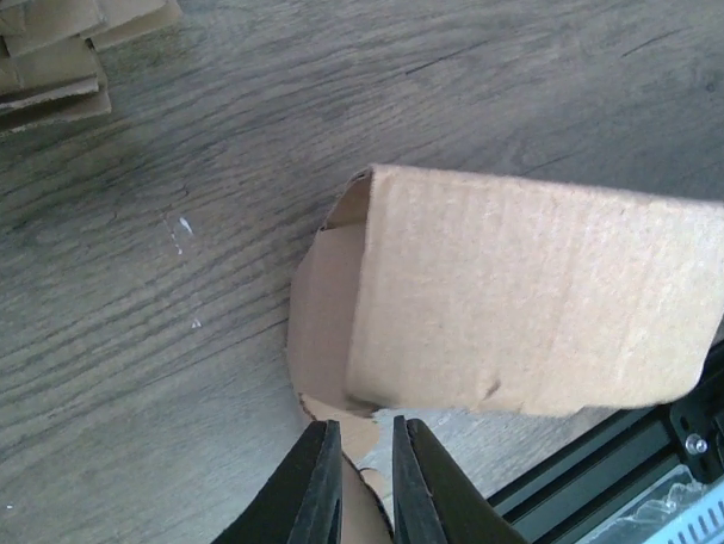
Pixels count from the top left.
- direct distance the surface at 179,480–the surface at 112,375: 77 mm
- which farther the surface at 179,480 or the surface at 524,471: the surface at 524,471
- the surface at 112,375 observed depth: 283 mm
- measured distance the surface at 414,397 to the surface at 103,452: 263 mm
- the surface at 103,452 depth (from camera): 278 mm
